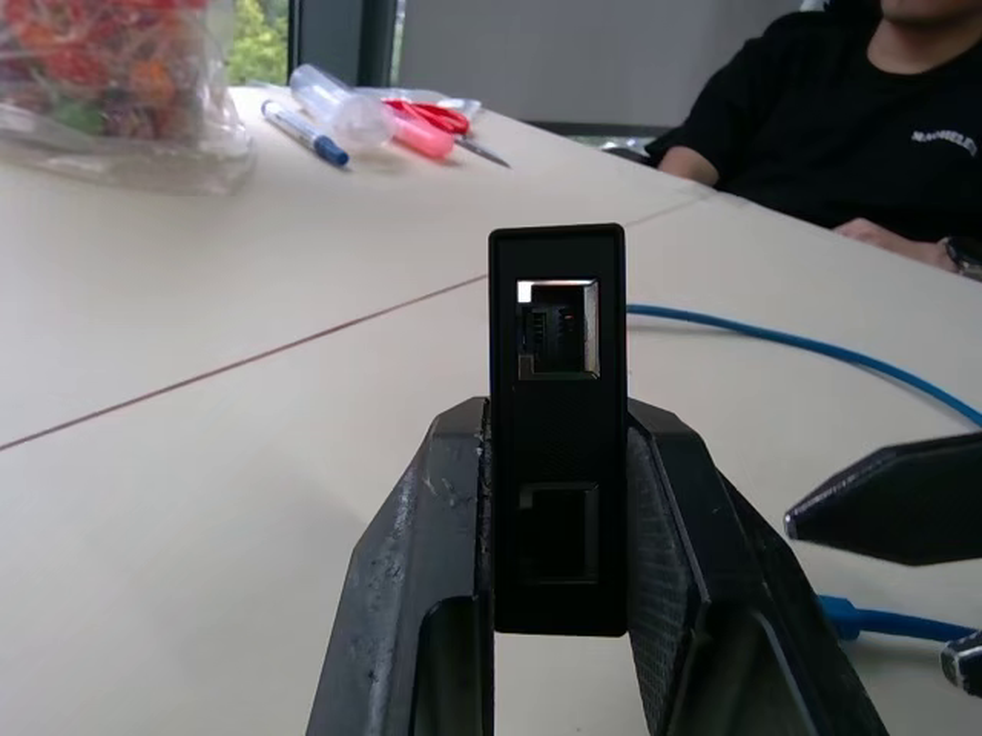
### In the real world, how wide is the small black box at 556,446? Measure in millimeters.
18 mm

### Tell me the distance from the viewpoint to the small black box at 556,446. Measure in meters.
0.080 m

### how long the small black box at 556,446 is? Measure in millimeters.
55 mm

